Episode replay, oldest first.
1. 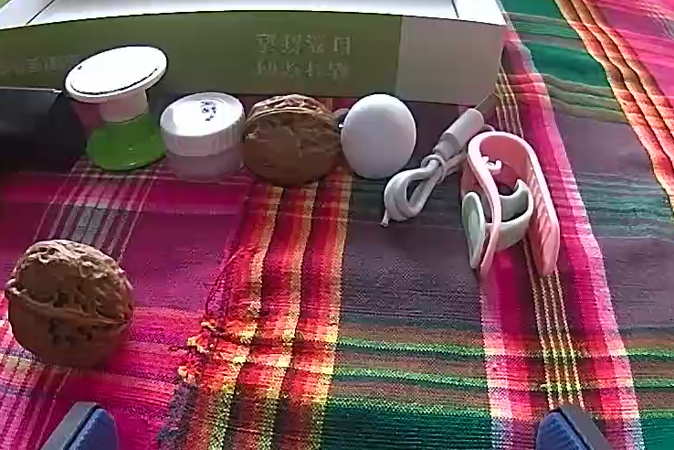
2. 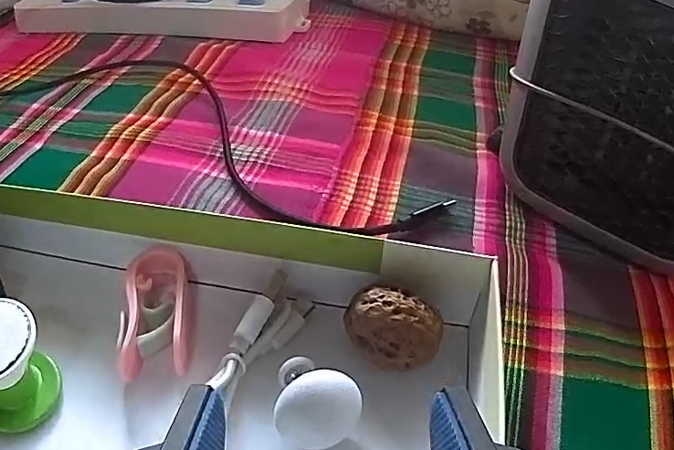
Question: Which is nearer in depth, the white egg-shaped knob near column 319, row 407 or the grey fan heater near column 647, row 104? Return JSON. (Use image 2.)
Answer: {"estimate": "white egg-shaped knob"}

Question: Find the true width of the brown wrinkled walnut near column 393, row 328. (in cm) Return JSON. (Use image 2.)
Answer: {"estimate_cm": 3.1}

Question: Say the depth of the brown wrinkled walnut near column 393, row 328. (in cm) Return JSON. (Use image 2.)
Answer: {"estimate_cm": 16.8}

